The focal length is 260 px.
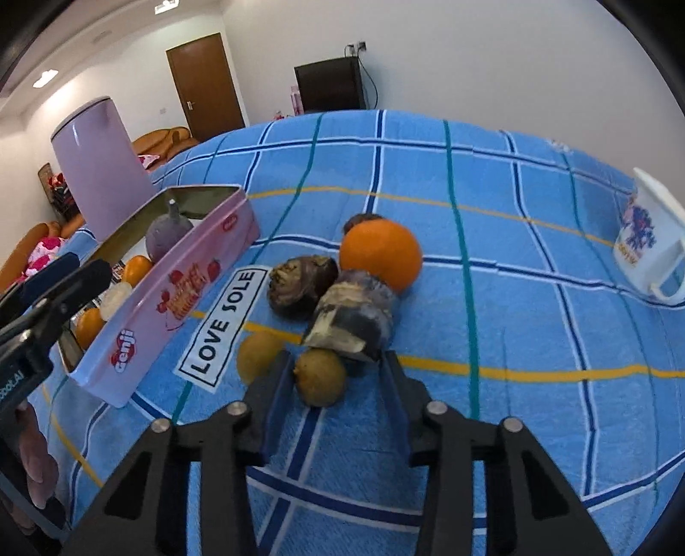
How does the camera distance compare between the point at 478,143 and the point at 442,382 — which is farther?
the point at 478,143

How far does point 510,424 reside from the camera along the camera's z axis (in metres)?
0.06

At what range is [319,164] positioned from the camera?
270 millimetres

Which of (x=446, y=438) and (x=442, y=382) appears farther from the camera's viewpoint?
(x=442, y=382)

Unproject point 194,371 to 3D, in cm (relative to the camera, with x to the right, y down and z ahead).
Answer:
(-8.5, 4.8, 13.9)

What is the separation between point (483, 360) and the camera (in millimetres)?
120

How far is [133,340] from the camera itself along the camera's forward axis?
132mm

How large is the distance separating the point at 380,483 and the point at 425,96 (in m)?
1.58

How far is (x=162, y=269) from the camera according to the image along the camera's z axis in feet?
0.48

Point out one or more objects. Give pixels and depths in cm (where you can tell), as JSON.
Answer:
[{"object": "small yellow fruit", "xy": [259, 353], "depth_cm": 12.2}, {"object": "checked cloth", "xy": [514, 240], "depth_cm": 17.6}, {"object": "mug", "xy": [647, 244]}]

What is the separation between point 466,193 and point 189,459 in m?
0.28

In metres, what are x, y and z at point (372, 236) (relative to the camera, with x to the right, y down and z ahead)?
(0.020, -0.030, 0.135)

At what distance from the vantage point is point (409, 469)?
0.09m

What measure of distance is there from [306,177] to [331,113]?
11.0 centimetres

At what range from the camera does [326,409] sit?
0.12m

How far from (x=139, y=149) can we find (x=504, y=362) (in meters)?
4.16

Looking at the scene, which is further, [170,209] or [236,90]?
[236,90]

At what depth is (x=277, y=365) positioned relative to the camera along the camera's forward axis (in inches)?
4.09
